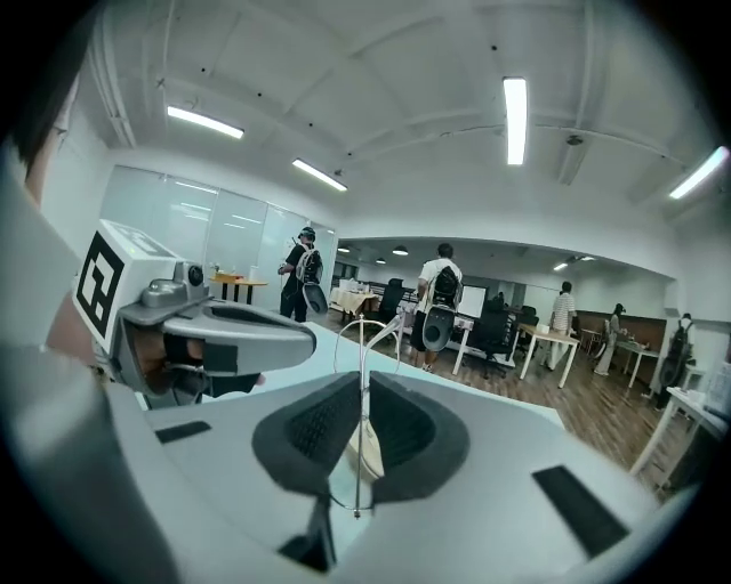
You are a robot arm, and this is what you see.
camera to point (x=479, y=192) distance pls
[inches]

The camera is 104.5 inches from point (x=479, y=192).

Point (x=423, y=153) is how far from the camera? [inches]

About 106.0 inches.

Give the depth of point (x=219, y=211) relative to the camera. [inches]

99.3 inches or so.

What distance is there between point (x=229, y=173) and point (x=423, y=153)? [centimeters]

Around 377.9 centimeters.

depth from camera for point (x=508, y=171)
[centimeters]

It's 226.0 centimeters away.

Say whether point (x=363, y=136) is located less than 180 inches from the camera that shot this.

yes

